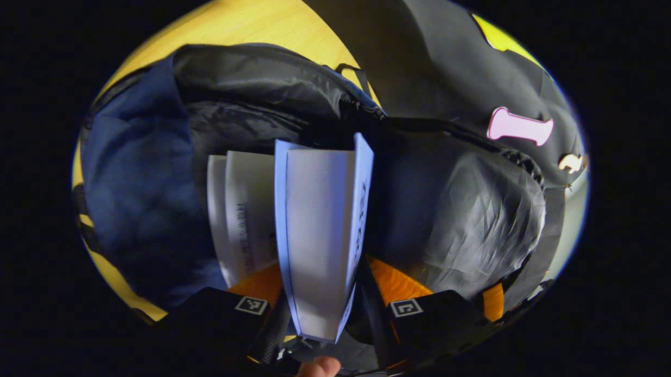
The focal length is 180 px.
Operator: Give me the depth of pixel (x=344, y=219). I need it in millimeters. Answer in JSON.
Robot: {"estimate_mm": 71}
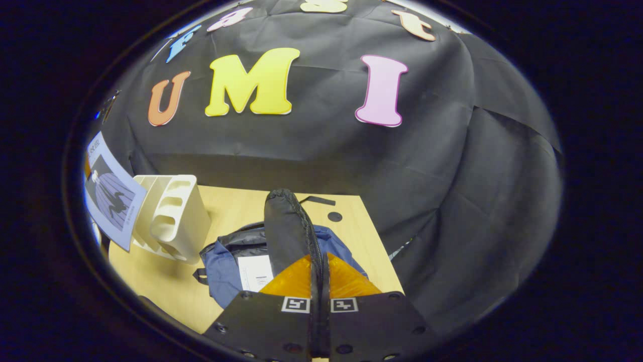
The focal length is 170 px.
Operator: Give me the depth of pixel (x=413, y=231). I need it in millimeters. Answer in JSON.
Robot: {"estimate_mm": 814}
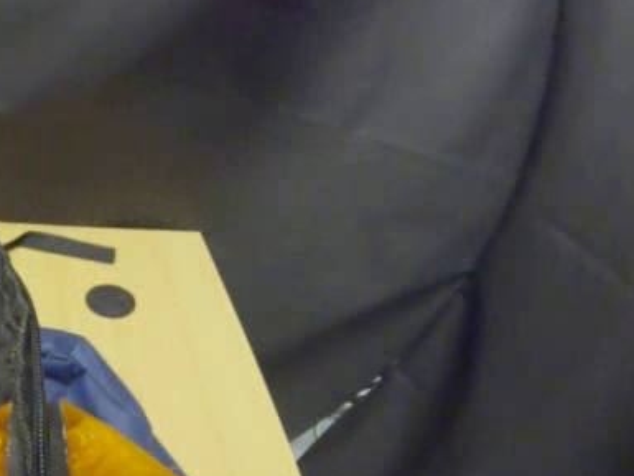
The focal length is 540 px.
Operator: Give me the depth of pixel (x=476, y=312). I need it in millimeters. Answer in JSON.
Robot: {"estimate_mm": 847}
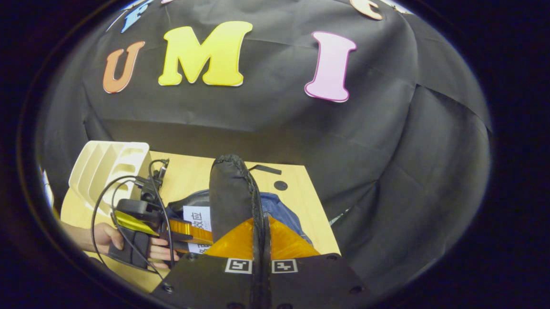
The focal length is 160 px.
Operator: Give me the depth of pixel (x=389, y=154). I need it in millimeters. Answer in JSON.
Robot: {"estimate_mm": 655}
